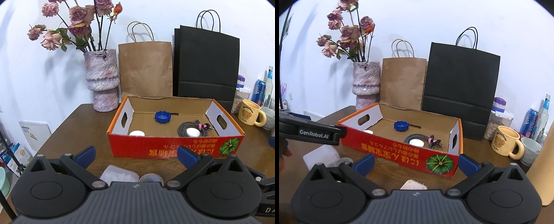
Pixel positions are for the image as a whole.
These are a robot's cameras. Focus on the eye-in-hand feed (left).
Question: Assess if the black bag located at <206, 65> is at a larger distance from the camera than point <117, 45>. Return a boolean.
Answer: false

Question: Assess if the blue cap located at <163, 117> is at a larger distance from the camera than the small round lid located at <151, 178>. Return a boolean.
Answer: true

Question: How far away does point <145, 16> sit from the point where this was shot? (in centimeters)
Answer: 40.8 cm

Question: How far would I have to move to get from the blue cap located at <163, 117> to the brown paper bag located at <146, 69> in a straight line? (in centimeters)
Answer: 18.9 cm

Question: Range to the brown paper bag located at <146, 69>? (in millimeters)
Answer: 456 mm

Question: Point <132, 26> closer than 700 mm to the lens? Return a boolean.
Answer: true

